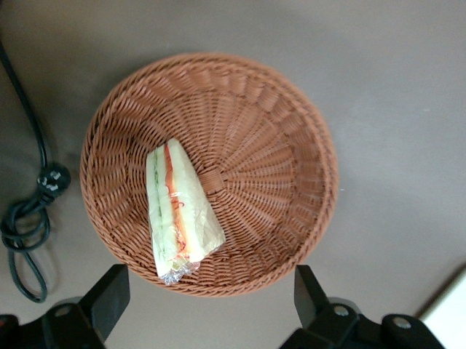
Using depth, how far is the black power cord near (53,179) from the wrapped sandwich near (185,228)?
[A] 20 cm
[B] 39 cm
[A]
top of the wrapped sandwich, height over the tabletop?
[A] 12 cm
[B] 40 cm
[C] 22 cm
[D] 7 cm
[A]
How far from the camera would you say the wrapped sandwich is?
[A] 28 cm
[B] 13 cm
[A]
